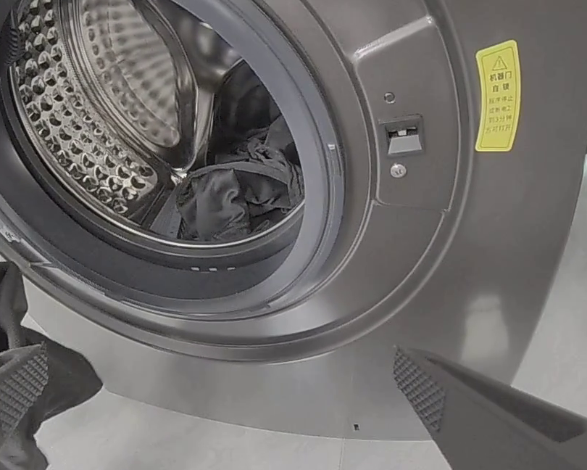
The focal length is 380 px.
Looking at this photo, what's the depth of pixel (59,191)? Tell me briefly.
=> Roughly 35.1 cm from the viewpoint.
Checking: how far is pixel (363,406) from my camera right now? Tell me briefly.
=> Depth: 41.8 cm.
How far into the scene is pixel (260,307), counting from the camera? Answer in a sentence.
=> The depth is 31.4 cm.
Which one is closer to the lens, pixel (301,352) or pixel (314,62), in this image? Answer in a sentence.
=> Pixel (314,62) is in front.
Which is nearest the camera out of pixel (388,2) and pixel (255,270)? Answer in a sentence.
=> Pixel (388,2) is nearer the lens.
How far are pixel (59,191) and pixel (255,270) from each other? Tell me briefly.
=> Roughly 22.8 cm in a straight line.
